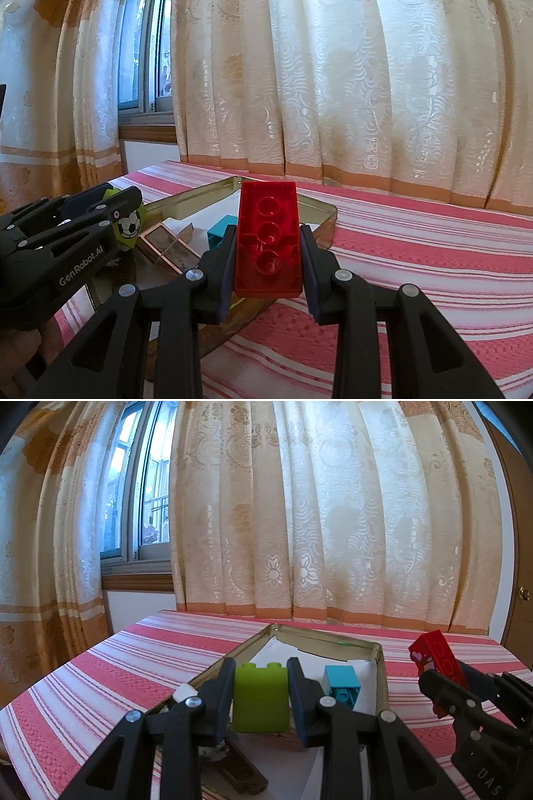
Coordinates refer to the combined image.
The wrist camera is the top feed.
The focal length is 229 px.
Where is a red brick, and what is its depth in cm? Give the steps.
Pixel: (267, 240)
Edge pixels: (235, 239), (300, 240)
Apparent size = √((300 - 235)² + (240 - 239)²) = 65 px
True size ≈ 3.0 cm
Distance = focal length × true size / apparent size = 229 × 3.0 / 65 = 10.6 cm
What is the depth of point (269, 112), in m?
0.499
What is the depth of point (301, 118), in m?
0.469
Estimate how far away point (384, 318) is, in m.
0.062
